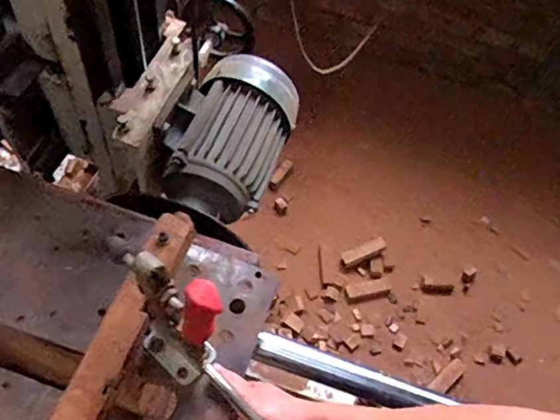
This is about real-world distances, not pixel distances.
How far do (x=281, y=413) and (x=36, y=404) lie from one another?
247mm

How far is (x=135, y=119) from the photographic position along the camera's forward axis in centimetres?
74.1

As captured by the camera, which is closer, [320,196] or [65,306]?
[65,306]

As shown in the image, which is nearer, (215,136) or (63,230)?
(63,230)

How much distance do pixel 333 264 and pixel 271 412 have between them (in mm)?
1072

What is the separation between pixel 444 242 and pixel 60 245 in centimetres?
136.3

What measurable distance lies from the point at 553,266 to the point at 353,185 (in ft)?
2.327

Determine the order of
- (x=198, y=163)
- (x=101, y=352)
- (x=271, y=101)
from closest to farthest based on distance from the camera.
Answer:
1. (x=101, y=352)
2. (x=198, y=163)
3. (x=271, y=101)

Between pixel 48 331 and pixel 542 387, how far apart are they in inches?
56.34

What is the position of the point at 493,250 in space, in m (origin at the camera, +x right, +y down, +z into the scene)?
(0.699, 0.133, 1.674)

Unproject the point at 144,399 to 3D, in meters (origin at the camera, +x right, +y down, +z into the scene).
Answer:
(-0.140, 0.195, 0.528)

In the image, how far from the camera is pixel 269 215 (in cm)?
164.7

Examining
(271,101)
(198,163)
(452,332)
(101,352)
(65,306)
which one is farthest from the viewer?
(452,332)

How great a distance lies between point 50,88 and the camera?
754 millimetres

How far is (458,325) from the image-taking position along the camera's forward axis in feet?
4.855

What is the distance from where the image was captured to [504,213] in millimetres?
1643

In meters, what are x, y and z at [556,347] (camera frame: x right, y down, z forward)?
(0.794, 0.394, 1.471)

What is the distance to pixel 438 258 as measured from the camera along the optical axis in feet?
5.294

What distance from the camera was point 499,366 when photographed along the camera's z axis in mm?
1447

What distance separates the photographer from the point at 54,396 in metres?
0.518

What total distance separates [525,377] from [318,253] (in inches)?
27.16

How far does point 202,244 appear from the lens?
2.071 feet

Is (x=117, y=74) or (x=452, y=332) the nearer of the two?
(x=117, y=74)
